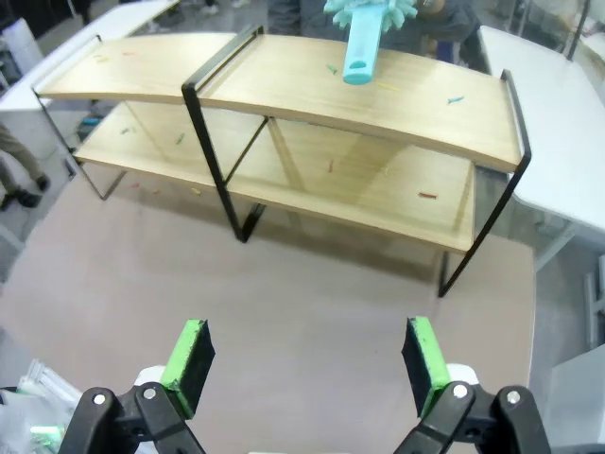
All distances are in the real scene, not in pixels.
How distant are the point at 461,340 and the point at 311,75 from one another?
0.49 m

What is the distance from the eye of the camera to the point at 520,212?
141.5 centimetres

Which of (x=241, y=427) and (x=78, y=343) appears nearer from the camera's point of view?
(x=241, y=427)

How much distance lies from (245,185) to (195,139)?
0.17 meters

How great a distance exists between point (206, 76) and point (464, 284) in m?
0.56

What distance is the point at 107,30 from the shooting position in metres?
1.53

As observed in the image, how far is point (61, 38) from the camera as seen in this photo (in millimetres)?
3557

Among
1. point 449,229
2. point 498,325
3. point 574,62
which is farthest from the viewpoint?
point 574,62

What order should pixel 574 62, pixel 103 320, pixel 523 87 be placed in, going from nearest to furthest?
pixel 103 320 < pixel 523 87 < pixel 574 62

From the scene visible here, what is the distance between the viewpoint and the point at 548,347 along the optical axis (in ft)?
3.75

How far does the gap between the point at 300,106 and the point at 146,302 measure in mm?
485

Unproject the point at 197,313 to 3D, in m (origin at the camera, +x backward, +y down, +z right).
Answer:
(-0.602, 0.146, -0.196)

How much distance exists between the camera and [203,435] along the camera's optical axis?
485mm

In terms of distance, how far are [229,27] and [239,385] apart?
11.368 ft

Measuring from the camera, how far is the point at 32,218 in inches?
74.22

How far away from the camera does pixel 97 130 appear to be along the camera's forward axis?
0.68 m

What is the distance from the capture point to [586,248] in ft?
4.47

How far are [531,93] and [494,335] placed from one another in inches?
33.62

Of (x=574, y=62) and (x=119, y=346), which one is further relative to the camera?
(x=574, y=62)

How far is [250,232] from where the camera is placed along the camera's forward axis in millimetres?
686

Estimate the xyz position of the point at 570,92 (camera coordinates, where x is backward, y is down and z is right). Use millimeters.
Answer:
(-903, -526, 992)

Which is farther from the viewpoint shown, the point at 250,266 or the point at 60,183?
the point at 60,183

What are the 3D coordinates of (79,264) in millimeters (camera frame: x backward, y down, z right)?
(-675, 69, -517)
